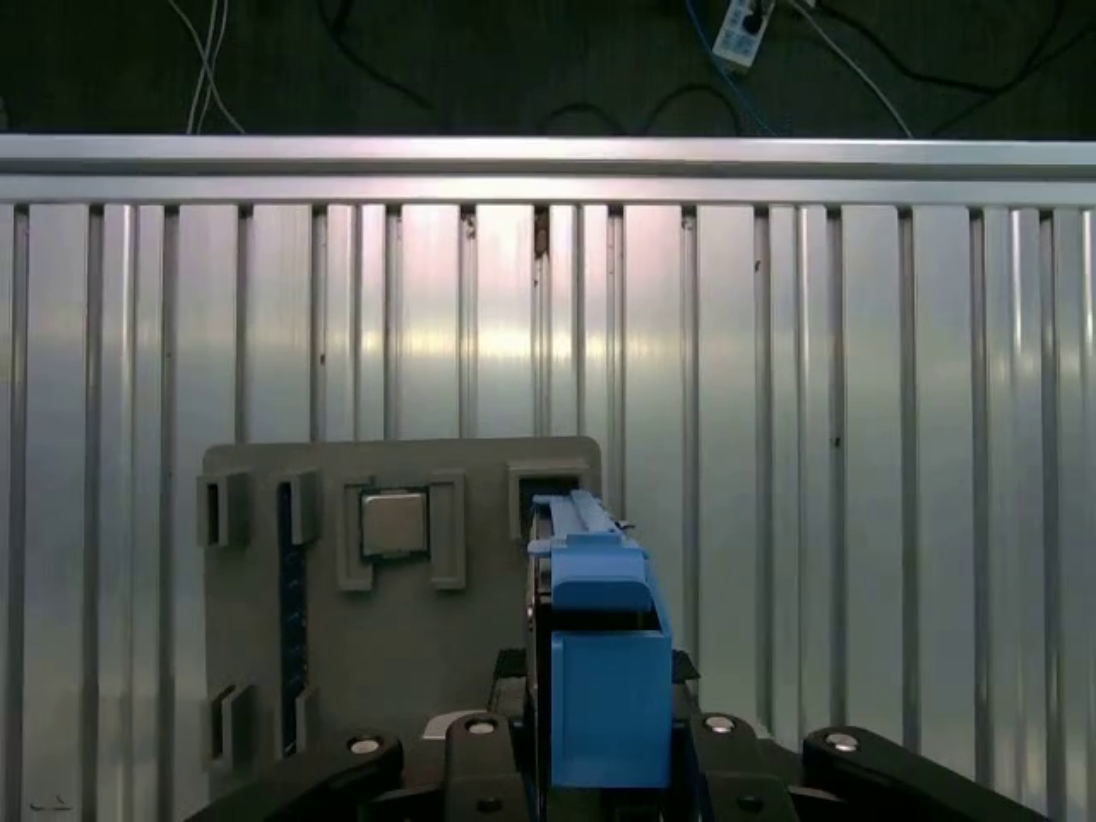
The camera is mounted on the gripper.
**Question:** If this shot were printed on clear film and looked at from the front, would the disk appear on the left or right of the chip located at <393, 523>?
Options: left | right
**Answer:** right

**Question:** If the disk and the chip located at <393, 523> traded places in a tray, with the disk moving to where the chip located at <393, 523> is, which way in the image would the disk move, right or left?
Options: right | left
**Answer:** left

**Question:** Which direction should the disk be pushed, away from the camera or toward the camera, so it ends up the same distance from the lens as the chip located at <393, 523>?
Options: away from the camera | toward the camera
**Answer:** away from the camera

